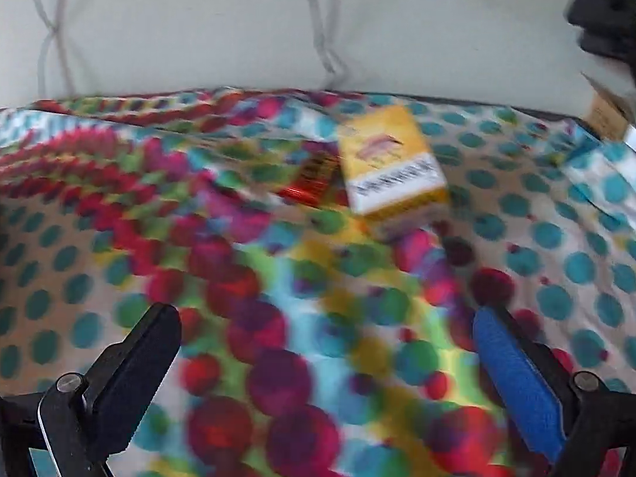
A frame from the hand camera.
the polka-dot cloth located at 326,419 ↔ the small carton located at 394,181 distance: 12.6 centimeters
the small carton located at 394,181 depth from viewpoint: 19.6 centimeters
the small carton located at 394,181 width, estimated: 5.3 centimeters
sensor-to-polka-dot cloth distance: 13.5 centimeters
